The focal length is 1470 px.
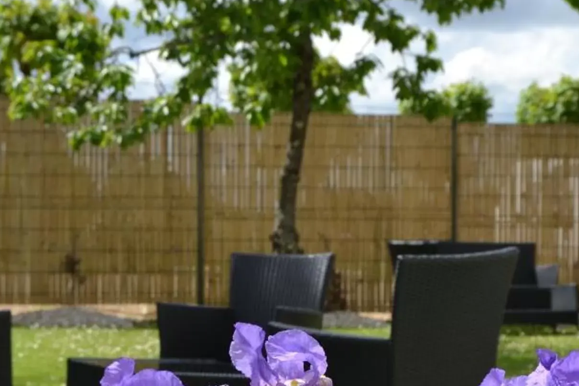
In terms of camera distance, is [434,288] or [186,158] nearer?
[434,288]

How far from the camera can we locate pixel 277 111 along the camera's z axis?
1264cm

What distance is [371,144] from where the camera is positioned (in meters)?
13.3

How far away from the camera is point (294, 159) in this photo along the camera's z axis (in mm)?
11481

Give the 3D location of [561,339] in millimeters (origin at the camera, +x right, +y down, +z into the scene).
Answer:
(2009, 1078, 10716)

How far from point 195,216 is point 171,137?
0.72 m

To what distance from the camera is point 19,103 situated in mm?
11888

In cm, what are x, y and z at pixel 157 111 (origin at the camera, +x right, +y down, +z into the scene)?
(-101, -62, 1143)

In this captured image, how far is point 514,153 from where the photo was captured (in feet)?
44.3

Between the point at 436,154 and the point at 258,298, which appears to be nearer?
the point at 258,298

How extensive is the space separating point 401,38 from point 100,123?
2.47 m

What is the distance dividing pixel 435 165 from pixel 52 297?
3.63 meters

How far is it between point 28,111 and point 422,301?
8223mm

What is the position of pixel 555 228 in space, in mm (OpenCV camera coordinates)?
(2457, 323, 13465)

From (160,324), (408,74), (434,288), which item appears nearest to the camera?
(434,288)

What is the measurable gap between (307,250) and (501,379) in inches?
461

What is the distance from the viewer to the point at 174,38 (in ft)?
38.3

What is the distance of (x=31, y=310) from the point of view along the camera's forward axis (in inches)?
503

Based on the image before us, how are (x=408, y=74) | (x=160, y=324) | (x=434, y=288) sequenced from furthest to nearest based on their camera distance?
(x=408, y=74)
(x=160, y=324)
(x=434, y=288)

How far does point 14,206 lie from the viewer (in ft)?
42.6

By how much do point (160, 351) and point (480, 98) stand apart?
19.2 meters

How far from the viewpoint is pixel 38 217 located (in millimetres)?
13033

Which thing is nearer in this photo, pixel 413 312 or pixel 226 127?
pixel 413 312
